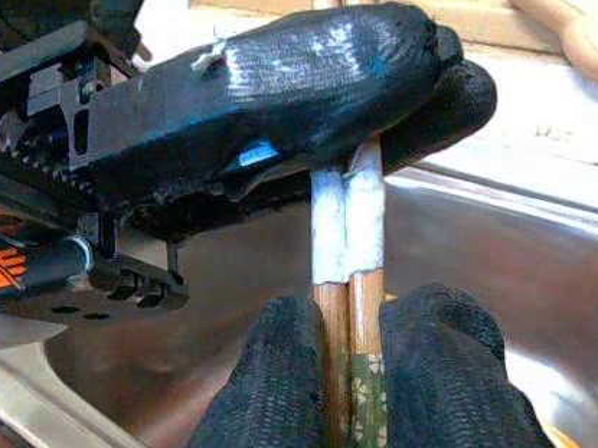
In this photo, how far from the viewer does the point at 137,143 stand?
102mm

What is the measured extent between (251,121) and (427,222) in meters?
0.46

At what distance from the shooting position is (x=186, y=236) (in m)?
0.14

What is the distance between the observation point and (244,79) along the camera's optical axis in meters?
0.10

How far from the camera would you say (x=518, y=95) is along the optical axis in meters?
0.55

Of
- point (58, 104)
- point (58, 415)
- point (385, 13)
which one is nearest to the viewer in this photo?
point (385, 13)

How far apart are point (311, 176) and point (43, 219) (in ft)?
0.16

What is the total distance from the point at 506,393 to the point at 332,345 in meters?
0.04

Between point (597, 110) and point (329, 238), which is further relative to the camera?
point (597, 110)

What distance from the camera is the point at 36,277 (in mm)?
111

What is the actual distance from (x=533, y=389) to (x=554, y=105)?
25.9cm

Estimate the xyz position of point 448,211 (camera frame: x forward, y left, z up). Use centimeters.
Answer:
(52.5, -13.6, 1.1)

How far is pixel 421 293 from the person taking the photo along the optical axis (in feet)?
0.30

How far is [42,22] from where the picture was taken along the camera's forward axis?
148mm

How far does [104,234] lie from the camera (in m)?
0.11

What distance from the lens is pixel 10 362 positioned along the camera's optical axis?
0.30 metres

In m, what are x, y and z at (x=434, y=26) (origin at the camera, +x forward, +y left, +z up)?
(0.097, -0.022, 0.033)

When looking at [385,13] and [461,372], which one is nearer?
[461,372]

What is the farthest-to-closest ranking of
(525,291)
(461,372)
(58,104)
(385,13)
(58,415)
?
(525,291), (58,415), (58,104), (385,13), (461,372)

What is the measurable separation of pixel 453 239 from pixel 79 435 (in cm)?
37.4

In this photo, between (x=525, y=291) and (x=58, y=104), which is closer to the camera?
(x=58, y=104)

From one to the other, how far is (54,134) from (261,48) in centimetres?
5.2

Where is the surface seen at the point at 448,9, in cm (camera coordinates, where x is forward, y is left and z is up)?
(58.6, -14.9, 21.4)
